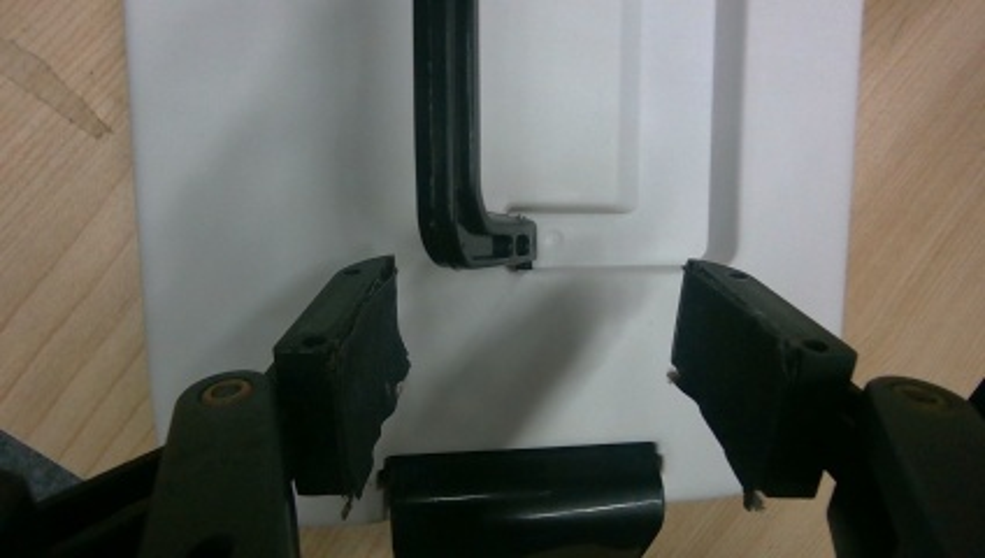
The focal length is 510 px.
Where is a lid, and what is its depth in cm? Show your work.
Pixel: (289, 149)
Edge pixels: (142, 251), (846, 251)
Apparent span = 846 - 142 = 704 px
Real span ≈ 17.8 cm
Depth = focal length · real span / apparent span = 510 · 17.8 / 704 = 12.9 cm
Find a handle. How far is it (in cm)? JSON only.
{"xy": [454, 140], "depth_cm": 7.9}
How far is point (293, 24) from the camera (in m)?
0.117
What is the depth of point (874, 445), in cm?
6.3
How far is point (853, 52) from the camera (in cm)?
12.9
